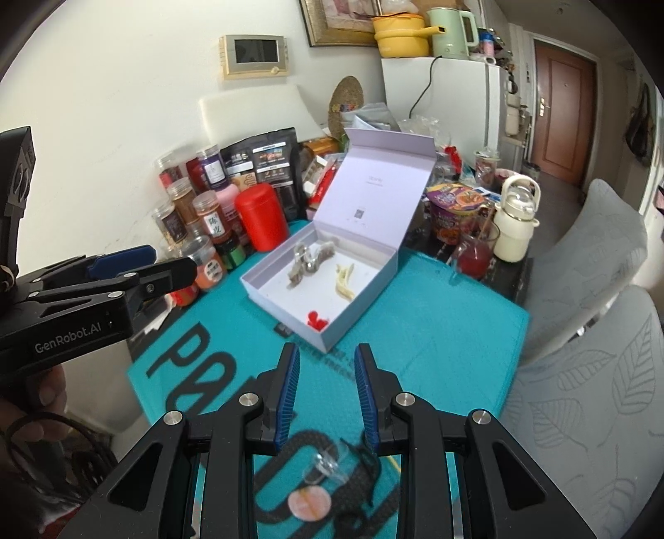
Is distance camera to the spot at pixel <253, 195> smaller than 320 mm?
Nope.
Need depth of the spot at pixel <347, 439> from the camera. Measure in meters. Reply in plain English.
The estimated depth of the spot at pixel <347, 439> from the camera is 0.31 m.
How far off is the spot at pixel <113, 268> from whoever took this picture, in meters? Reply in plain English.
The distance from the camera to the spot at pixel <113, 268> is 0.14 m.
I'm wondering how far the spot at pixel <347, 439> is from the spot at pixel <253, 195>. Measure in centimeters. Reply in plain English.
The distance of the spot at pixel <253, 195> from the spot at pixel <347, 439> is about 52 cm.
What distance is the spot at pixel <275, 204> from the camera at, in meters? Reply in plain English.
The estimated depth of the spot at pixel <275, 204> from the camera is 0.58 m.
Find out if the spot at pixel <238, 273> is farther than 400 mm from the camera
Yep.
